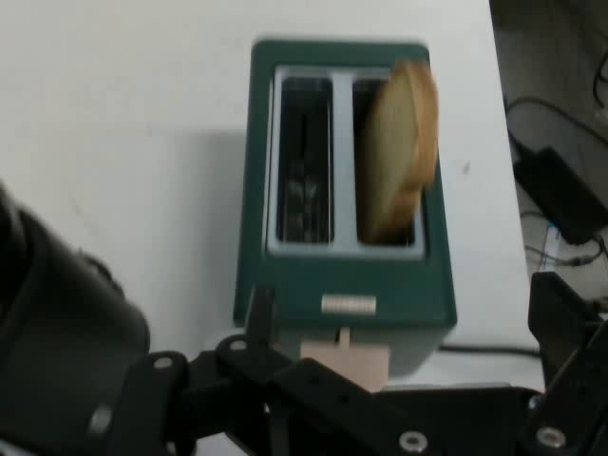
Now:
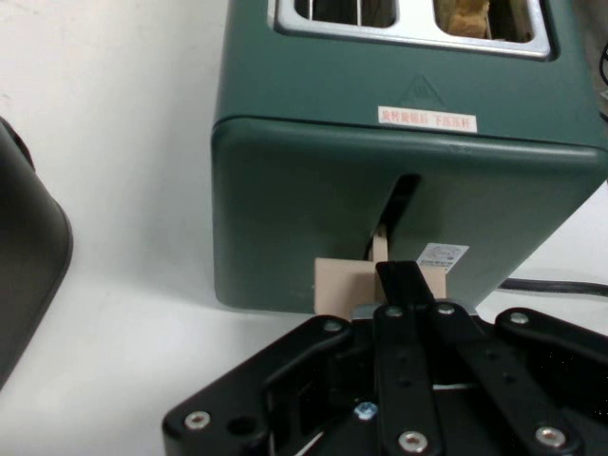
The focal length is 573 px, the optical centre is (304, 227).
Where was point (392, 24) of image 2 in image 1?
[332, 239]
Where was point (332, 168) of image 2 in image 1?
[299, 330]
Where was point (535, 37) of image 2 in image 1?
[416, 241]
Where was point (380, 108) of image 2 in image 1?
[323, 297]
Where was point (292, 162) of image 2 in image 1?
[277, 328]
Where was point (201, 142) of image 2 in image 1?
[231, 253]
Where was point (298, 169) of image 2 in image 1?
[282, 330]
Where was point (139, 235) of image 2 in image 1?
[192, 327]
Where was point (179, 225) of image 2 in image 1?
[218, 318]
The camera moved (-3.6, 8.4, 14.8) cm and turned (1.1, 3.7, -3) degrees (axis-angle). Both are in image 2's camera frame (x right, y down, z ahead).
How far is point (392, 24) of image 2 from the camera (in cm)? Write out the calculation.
Match in image 1: (332, 239)
Lens distortion: small
Without the rotation = (332, 239) rotated by (-1.1, -3.7, 3) degrees = (294, 250)
Shift in y = 250 − 24 = 226 px
Pixels from centre = 250 − 227 = 23 px
Depth = (focal length × move down − pixels from centre × move ahead) / shift = (573 × 8.4 − 23 × 14.8) / 226 = (4813.2 − 340.4) / 226 = 4472.8 / 226 = 19.8 cm
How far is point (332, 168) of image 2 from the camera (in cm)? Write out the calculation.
Match in image 1: (299, 330)
Lens distortion: small
Without the rotation = (299, 330) rotated by (-1.1, -3.7, 3) degrees = (256, 340)
Shift in y = 340 − 168 = 172 px
Pixels from centre = 340 − 227 = 113 px
Depth = (focal length × move down − pixels from centre × move ahead) / shift = (573 × 8.4 − 113 × 14.8) / 172 = (4813.2 − 1672.4) / 172 = 3140.8 / 172 = 18.3 cm
